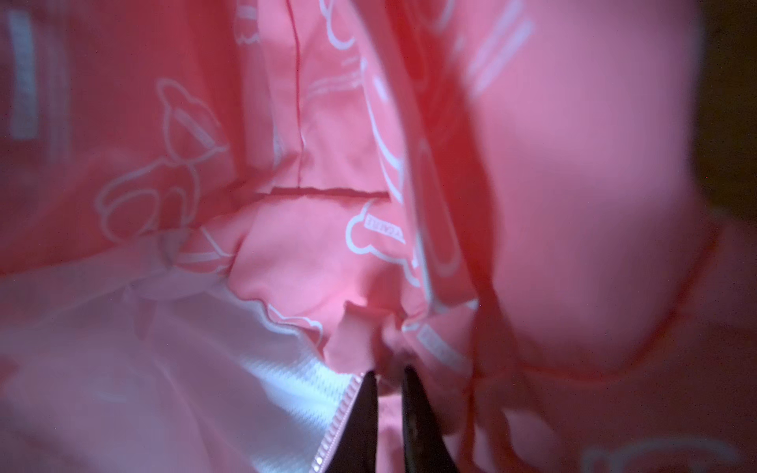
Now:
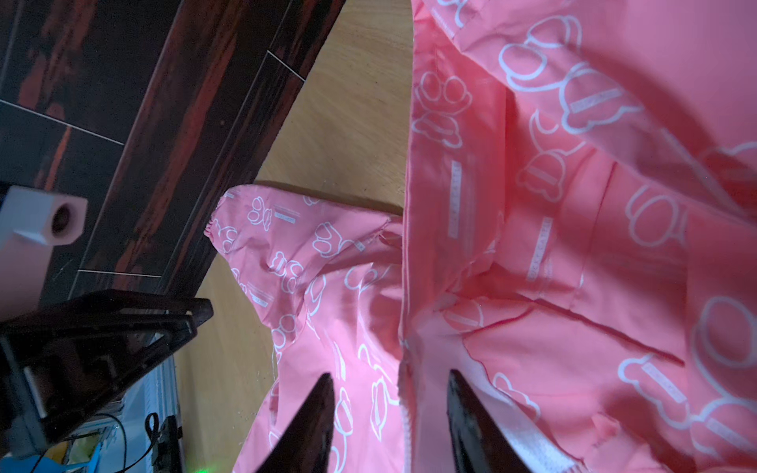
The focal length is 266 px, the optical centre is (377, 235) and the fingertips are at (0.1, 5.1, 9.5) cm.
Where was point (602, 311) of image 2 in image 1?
[325, 170]
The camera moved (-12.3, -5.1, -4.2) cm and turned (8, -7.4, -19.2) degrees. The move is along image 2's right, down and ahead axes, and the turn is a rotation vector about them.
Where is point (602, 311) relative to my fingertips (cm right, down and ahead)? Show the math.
Same point in image 1: (325, 170)
Lens distortion: small
With the camera's turn undone = (325, 170) rotated by (-8, 7.4, 19.2) degrees = (377, 201)
Shift in x = 377 - 602 = -225 px
Pixels from centre = 377 - 377 = 0 px
Depth = (focal length × move right - pixels from centre × move ahead) / shift = (266 × (-12.3) - 0 × (-4.2)) / (-225) = (-3271.8 - 0) / (-225) = -3271.8 / (-225) = 14.5 cm
Right of the camera ≈ 12.3 cm
Down from the camera ≈ 3.9 cm
From the fingertips = (right, down, depth) - fingertips = (12.3, 3.9, 14.5) - (0.1, 5.1, 9.5) = (12.2, -1.2, 5.0) cm
Is that point where the fingertips would close? no
